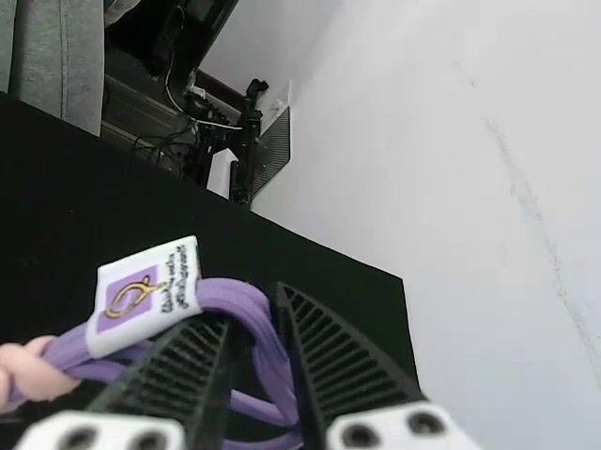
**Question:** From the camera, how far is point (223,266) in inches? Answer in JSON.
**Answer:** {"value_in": 18.6}

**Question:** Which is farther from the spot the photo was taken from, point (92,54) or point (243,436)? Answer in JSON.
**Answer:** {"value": "point (92,54)"}

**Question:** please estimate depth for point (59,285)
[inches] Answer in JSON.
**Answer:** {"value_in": 14.3}

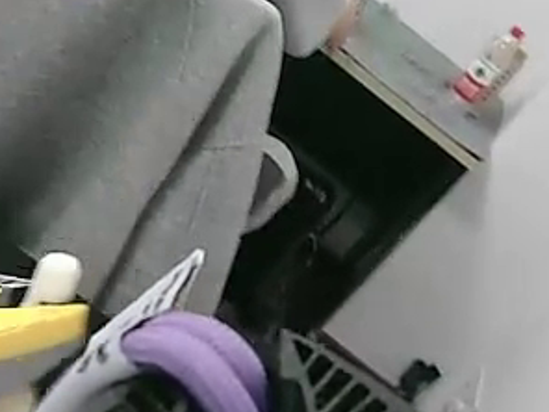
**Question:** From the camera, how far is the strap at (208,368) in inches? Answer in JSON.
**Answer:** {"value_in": 4.4}

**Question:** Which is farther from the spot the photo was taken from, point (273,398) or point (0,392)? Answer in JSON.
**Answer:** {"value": "point (0,392)"}

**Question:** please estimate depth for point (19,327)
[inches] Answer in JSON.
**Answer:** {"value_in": 9.2}

